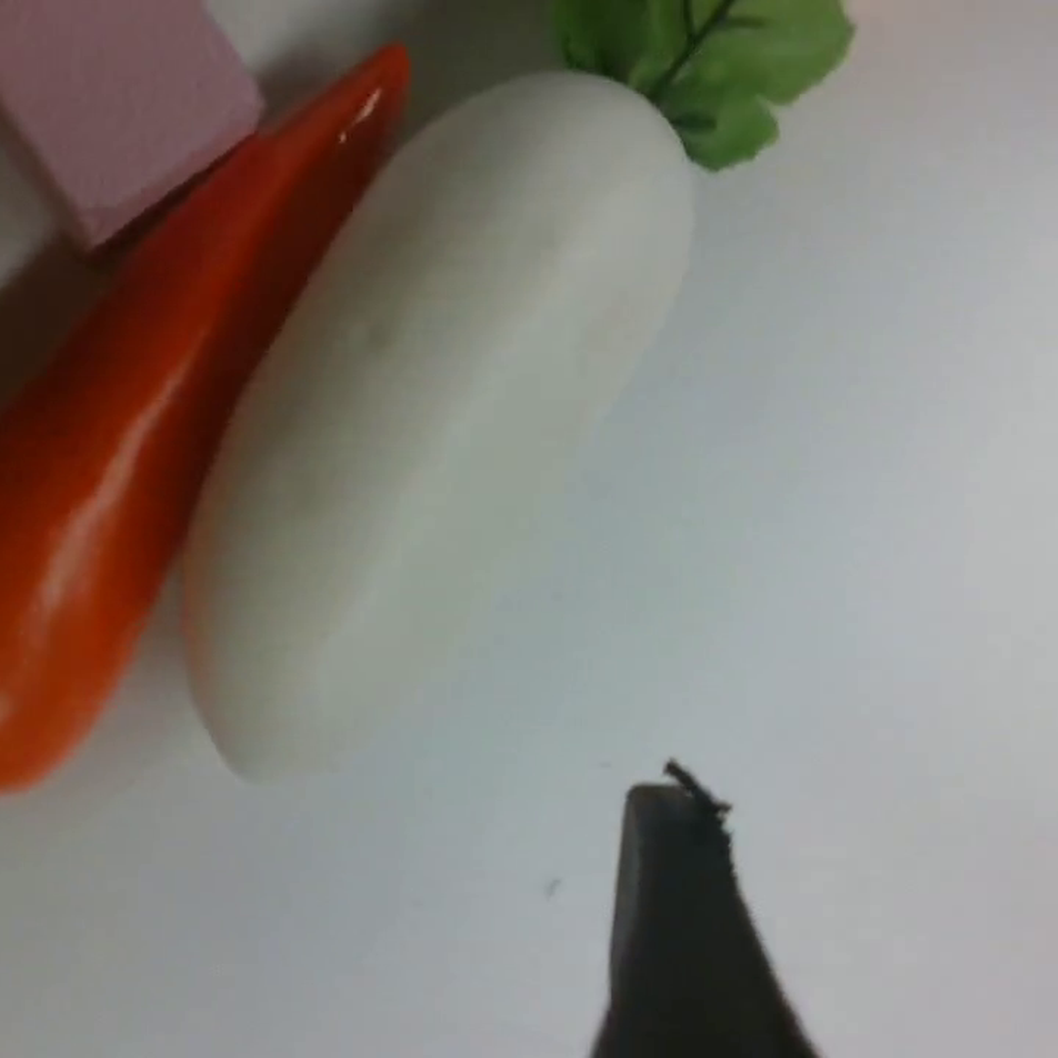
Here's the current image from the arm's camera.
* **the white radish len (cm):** 11.8
